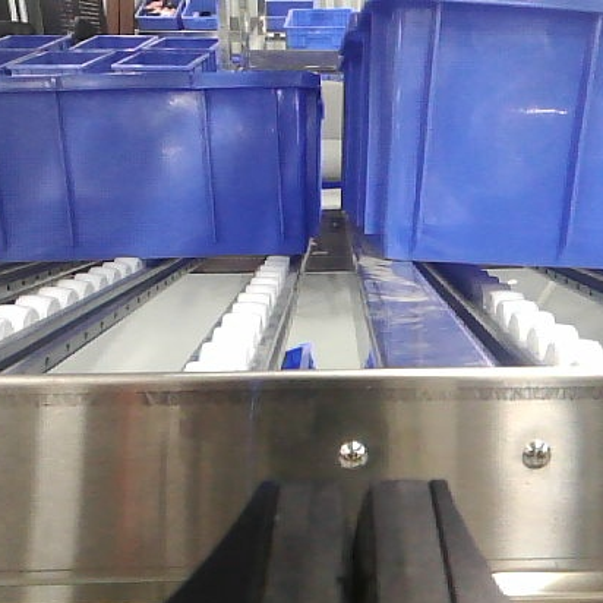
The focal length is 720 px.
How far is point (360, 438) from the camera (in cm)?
22.4
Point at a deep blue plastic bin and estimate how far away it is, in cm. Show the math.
Pixel: (167, 161)
Edge pixels: (129, 73), (133, 256)
Size in pixels = √((133 - 129)² + (256 - 73)²) = 183 px
Actual size ≈ 16.9 cm
Depth = focal length · actual size / size in pixels = 720 · 16.9 / 183 = 66.5 cm
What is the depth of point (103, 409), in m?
0.220
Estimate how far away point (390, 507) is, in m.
0.099
